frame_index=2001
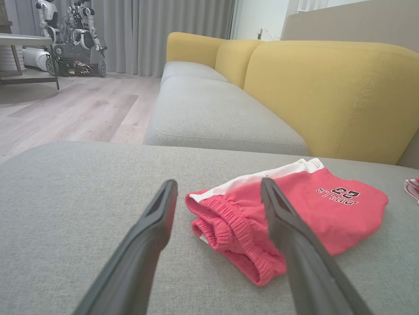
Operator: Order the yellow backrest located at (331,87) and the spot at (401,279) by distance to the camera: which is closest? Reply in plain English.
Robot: Pretty sure it's the spot at (401,279).
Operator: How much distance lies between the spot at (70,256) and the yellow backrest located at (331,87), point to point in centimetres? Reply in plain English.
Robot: Around 82.0 cm.
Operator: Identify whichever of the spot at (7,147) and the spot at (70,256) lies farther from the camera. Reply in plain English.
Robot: Farther: the spot at (7,147)
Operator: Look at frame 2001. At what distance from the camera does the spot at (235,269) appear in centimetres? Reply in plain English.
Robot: About 22.0 cm from the camera.
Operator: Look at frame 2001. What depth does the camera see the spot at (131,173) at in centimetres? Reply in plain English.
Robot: About 35.5 cm from the camera.
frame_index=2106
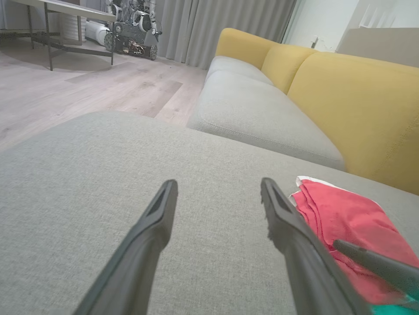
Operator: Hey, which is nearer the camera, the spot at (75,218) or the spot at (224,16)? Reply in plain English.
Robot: I'd say the spot at (75,218).
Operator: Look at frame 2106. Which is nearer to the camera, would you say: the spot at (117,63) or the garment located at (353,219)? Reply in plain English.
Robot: Should be the garment located at (353,219).
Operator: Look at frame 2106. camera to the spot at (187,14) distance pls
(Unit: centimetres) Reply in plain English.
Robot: Roughly 326.4 cm.
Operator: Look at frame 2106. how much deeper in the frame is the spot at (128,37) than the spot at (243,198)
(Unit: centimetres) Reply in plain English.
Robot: 257.7 cm more distance.
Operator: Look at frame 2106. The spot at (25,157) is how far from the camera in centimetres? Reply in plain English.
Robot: The depth is 29.7 cm.
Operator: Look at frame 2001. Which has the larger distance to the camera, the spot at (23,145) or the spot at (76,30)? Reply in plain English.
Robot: The spot at (76,30) is the farther one.
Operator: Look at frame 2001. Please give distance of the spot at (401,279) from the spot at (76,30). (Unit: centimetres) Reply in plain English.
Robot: Roughly 363.5 cm.
